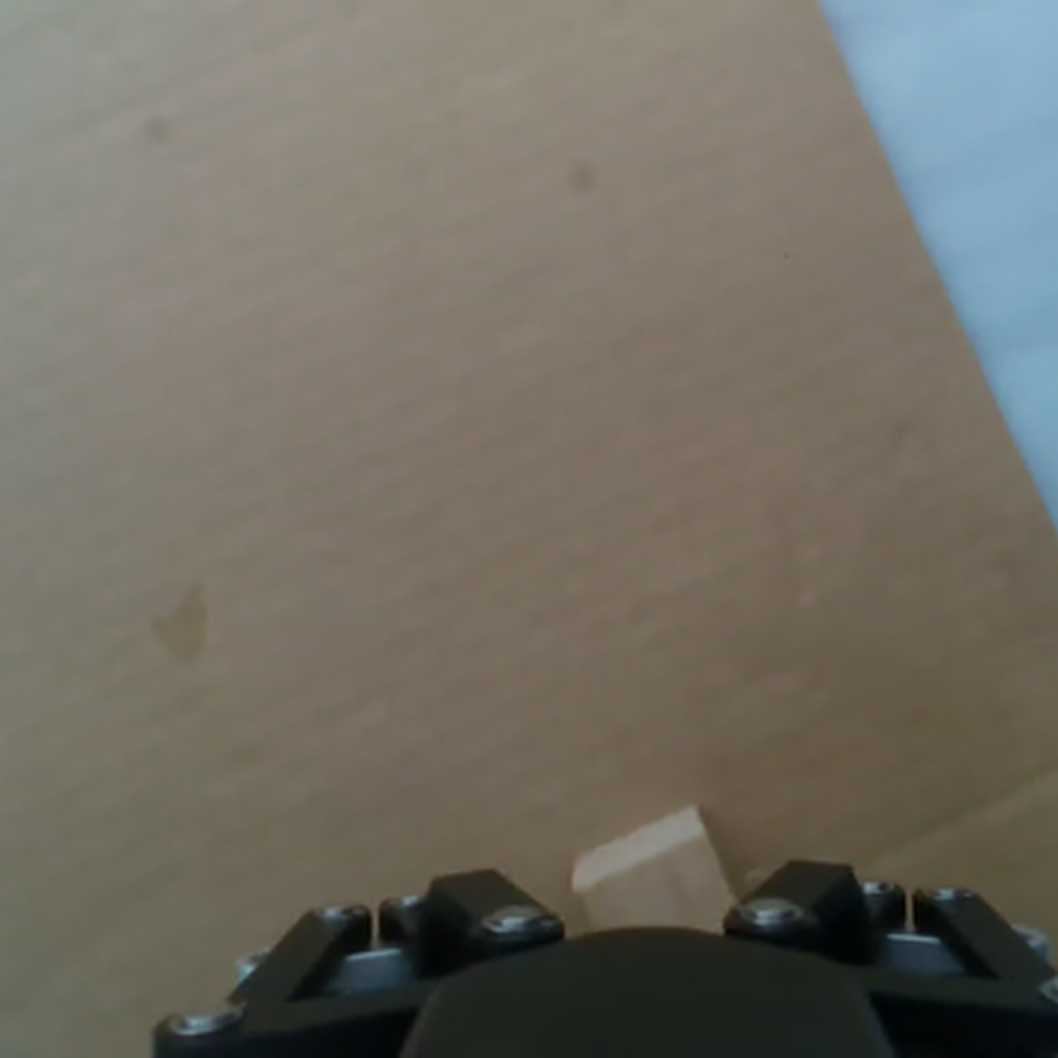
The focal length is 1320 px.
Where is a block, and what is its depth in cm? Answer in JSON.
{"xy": [653, 865], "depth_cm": 26.5}
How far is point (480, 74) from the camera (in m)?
0.298
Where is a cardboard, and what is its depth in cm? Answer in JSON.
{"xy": [392, 442], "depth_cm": 29.4}
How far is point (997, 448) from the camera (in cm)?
30.1
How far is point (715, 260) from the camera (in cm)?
29.9
